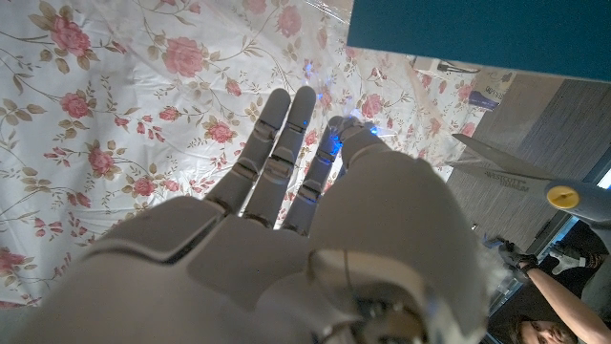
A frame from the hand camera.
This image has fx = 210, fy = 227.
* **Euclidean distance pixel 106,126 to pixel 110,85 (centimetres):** 8.9
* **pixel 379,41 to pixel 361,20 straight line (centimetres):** 1.3
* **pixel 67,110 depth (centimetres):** 47.7
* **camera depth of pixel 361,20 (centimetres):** 10.2
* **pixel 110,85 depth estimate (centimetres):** 47.6
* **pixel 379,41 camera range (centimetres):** 10.2
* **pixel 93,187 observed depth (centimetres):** 54.6
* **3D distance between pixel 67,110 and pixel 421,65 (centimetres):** 99.8
